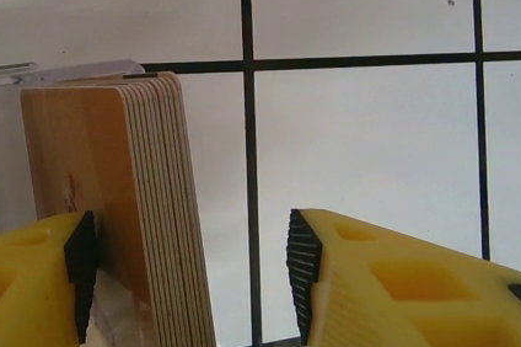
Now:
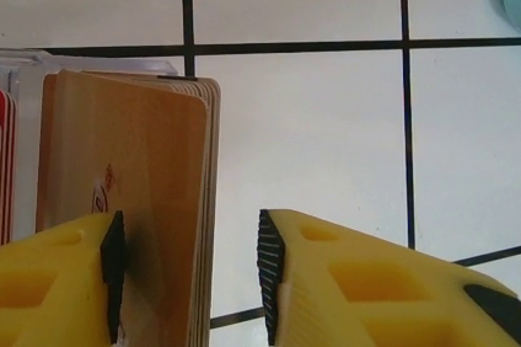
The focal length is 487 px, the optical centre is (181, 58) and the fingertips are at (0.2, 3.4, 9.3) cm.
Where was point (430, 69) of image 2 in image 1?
[507, 83]
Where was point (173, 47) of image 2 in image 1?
[232, 62]
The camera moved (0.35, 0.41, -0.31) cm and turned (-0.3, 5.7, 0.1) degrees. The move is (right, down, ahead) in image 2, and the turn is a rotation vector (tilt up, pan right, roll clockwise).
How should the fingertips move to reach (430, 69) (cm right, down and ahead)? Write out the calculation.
In image 1: (507, 83)
Lens distortion: small, but the shift is too small to rely on once the turn is undone
Depth ~ 21.3 cm
Right of the camera = (x - centre x) * depth / focal length = (430 - 181) * 21.3 / 487 = 10.9 cm
Down from the camera = (y - centre y) * depth / focal length = (69 - 58) * 21.3 / 487 = 0.5 cm
From the fingertips = (right, down, depth) - fingertips = (10.9, 0.5, 21.3) - (0.2, 3.4, 9.3) = (10.7, -2.9, 12.0) cm
Between the fingers? no
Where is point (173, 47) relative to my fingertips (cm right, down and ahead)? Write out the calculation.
In image 1: (232, 62)
Lens distortion: small
Without the rotation = (232, 62) rotated by (0.3, -5.7, -0.1) degrees = (183, 59)
Disparity in y = 59 - 47 = 12 px
Pixels from centre = 59 - 58 = 1 px
Depth = (focal length * move down - pixels from centre * move ahead) / disparity = (487 * 0.41 - 1 * (-0.31)) / 12 = (199.67 - (-0.31)) / 12 = 199.98 / 12 = 16.7 cm
Right of the camera = (x - centre x) * depth / focal length = (173 - 181) * 16.7 / 487 = -0.3 cm
Down from the camera = (y - centre y) * depth / focal length = (47 - 58) * 16.7 / 487 = -0.4 cm
From the fingertips = (right, down, depth) - fingertips = (-0.3, -0.4, 16.7) - (0.2, 3.4, 9.3) = (-0.5, -3.8, 7.4) cm
Between the fingers? no
